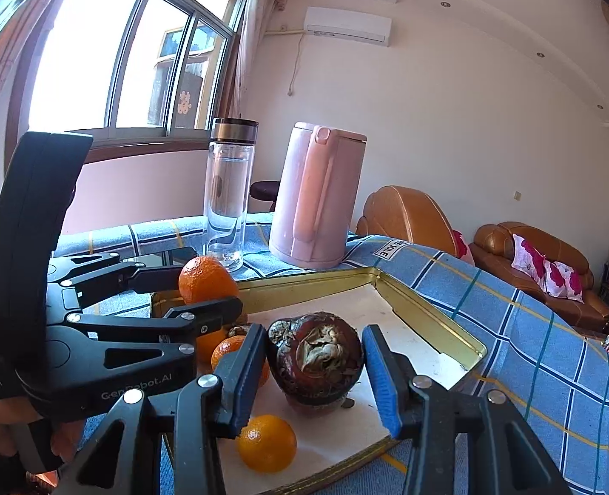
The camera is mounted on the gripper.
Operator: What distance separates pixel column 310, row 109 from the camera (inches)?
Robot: 87.4
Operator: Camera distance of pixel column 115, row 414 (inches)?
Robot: 1.9
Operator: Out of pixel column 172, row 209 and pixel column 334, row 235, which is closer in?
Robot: pixel column 334, row 235
